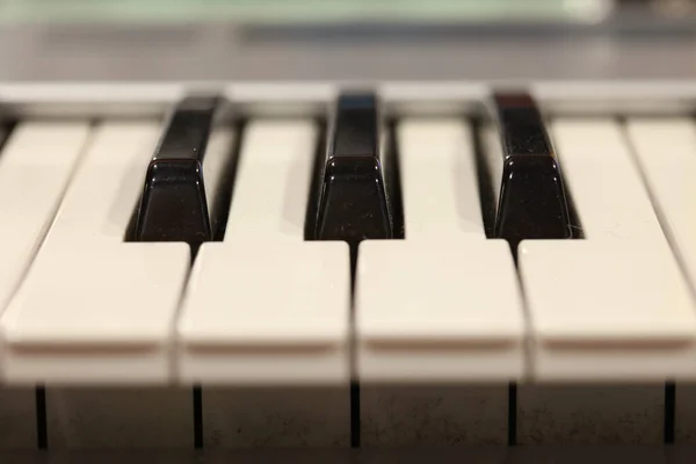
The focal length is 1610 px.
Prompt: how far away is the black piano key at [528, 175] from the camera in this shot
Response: 10 in

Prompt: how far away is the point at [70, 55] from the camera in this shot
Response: 13 in

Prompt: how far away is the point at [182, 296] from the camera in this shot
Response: 9 in

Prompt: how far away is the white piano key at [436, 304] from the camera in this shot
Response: 9 in

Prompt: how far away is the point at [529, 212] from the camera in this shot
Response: 10 in

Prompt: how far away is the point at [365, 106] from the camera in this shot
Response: 12 in

